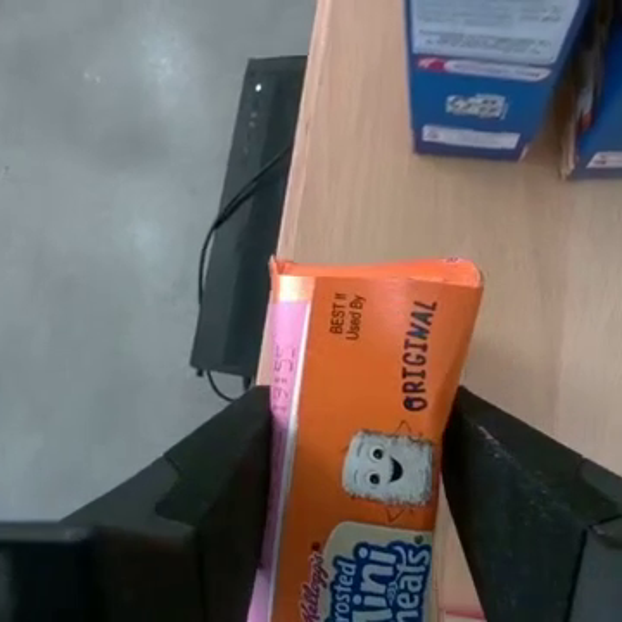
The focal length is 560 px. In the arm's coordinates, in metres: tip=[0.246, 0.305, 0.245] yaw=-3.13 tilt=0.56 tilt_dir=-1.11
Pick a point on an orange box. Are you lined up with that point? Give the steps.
Orange box: at (363, 434)
Going straight down, the gripper lands at: (362, 413)
Error right in the image ≈ 0.004 m
Error up in the image ≈ -0.003 m
Image right, in the arm's axes = (cos(yaw), sin(yaw)) = (cos(-3.13), sin(-3.13)) = (-1.000, -0.012)
Image up, in the arm's axes = (-sin(yaw), cos(yaw)) = (0.012, -1.000)
Move = error right × image right + error up × image up = 0.004 × (-1.000, -0.012) + (-0.003) × (0.012, -1.000) = (-0.004, 0.003) m
New position = tip + move = (0.246, 0.305) + (-0.004, 0.003) = (0.242, 0.308) m
Distance to move = √((-0.004)² + 0.003²) = 0.005 m
Lined up (within 0.02 m)? 0.005 < 0.02, so yes
